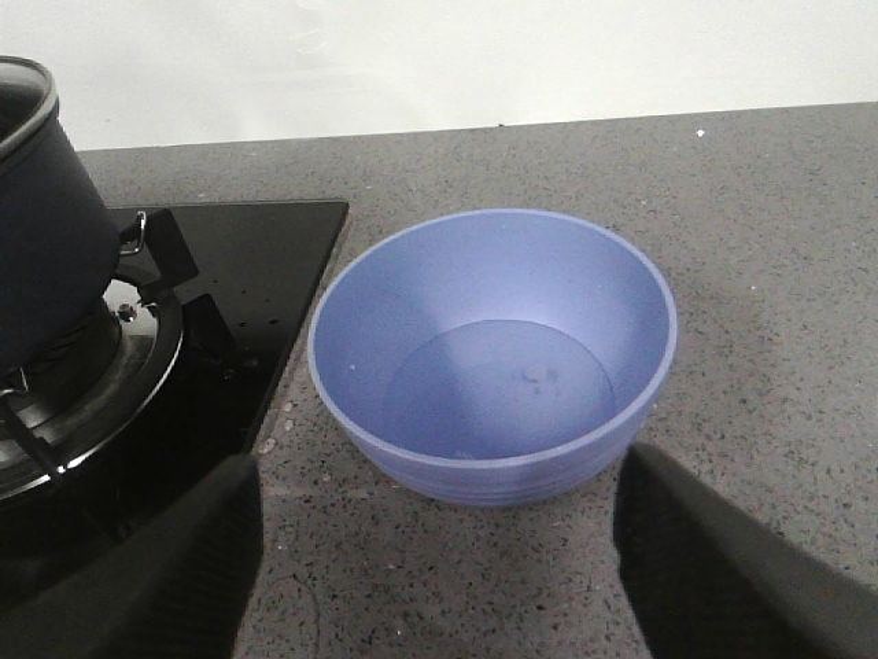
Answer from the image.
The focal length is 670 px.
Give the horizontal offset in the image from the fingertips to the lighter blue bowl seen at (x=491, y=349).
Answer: Right by 0.03 meters
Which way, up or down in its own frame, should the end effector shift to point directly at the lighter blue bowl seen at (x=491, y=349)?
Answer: Down
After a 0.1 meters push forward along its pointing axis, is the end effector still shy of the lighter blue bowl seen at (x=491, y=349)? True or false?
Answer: True
